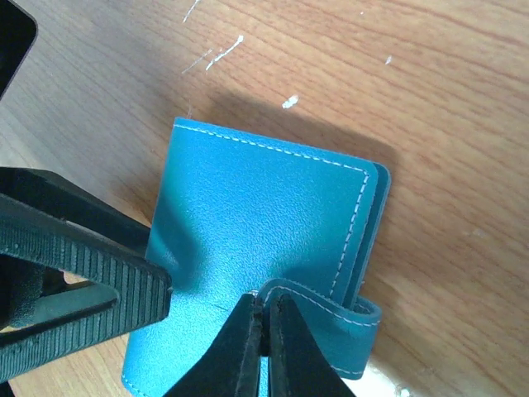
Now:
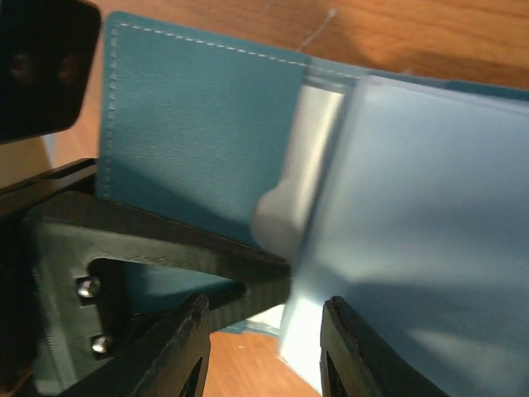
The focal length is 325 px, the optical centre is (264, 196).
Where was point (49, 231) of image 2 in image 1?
out of view
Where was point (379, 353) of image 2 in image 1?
on the gripper
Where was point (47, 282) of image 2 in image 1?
out of view
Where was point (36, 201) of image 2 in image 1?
moved
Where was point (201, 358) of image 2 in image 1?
on the gripper
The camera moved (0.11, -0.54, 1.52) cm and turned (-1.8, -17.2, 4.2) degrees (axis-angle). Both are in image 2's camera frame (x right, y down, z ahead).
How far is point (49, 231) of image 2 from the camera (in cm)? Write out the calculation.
In image 1: out of view, so can't triangulate
Depth by eye: about 8.6 cm
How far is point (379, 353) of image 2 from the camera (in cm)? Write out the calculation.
In image 1: it moves with the camera, so can't triangulate
Depth by eye: about 6.0 cm
